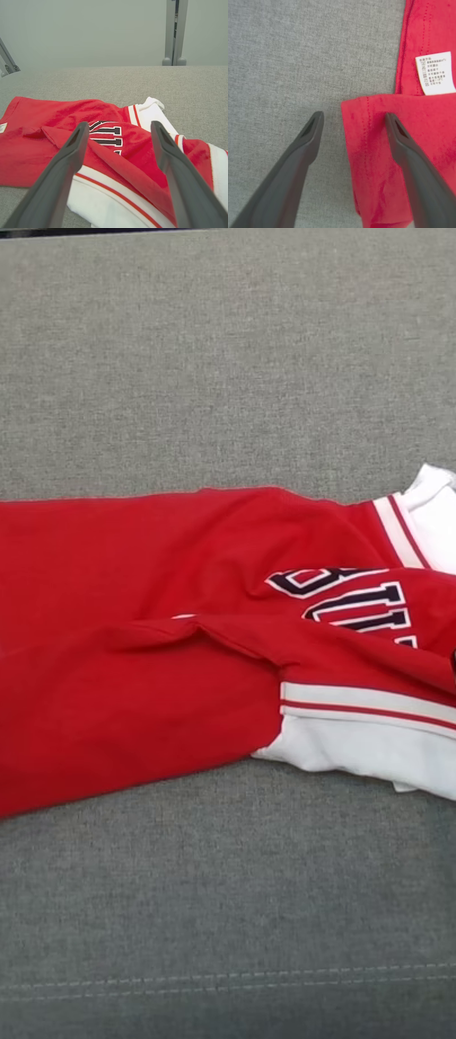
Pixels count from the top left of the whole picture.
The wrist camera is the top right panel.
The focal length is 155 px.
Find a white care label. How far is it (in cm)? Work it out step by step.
Pixel: (435, 72)
Edges: (432, 54), (438, 94)
Size in the image = √((438 - 432)² + (94 - 54)²) = 40 px
Real size ≈ 3.0 cm
Distance = focal length · real size / size in the image = 155 · 3.0 / 40 = 11.6 cm
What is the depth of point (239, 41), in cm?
11.1
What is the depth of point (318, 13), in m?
0.112
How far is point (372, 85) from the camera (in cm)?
11.6
